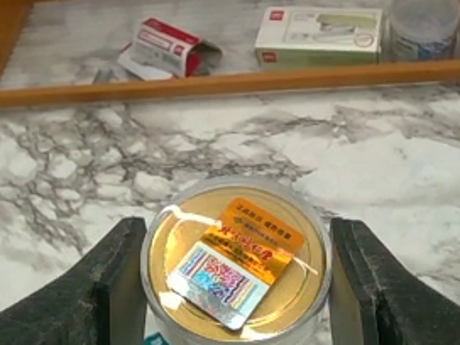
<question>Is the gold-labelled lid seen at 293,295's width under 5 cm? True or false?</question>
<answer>true</answer>
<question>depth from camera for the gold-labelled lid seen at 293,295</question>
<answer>13.1 cm</answer>
